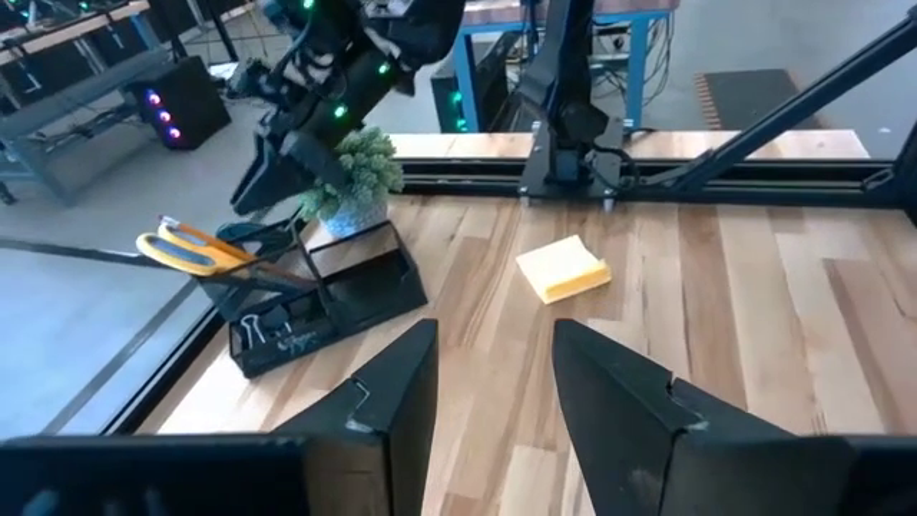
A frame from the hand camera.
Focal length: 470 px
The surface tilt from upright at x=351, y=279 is 86 degrees.
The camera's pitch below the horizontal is 40 degrees.
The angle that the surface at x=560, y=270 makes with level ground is 4 degrees.
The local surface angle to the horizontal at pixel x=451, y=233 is 0 degrees.
